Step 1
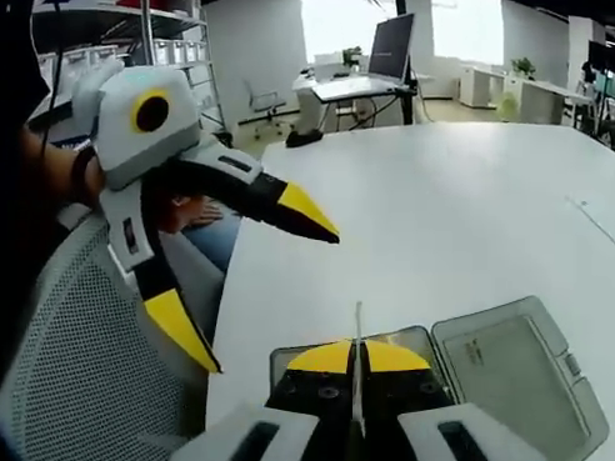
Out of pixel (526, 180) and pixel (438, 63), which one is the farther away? pixel (438, 63)
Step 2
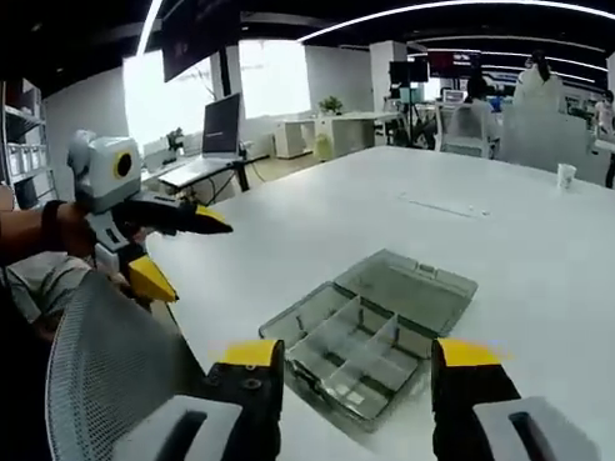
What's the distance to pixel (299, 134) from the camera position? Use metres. 4.703 meters
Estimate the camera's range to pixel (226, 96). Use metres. 0.909 meters
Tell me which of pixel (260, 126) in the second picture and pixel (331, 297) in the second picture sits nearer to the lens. pixel (331, 297) in the second picture
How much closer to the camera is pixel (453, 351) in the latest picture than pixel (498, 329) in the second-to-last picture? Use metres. 0.085 meters
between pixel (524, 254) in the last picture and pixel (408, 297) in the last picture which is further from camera pixel (524, 254) in the last picture
